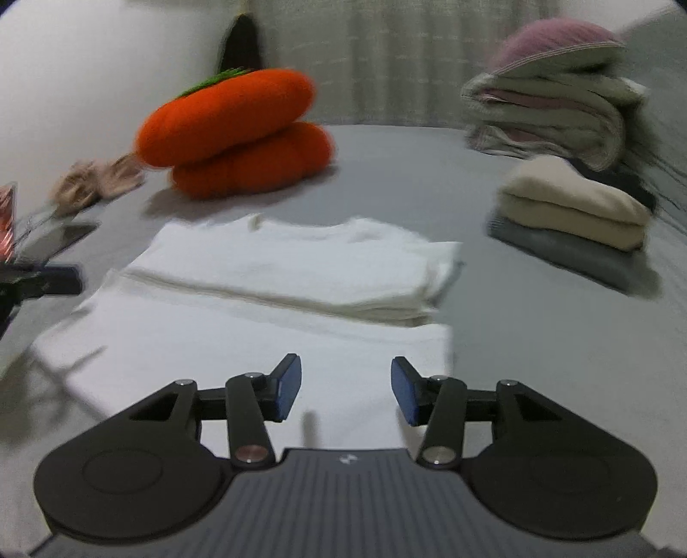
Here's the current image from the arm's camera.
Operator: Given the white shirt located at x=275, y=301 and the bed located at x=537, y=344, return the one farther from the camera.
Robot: the white shirt
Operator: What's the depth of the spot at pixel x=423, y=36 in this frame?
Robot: about 1722 millimetres
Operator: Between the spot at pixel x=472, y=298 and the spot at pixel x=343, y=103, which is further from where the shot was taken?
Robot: the spot at pixel x=343, y=103
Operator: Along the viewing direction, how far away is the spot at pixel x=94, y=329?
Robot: about 236 millimetres
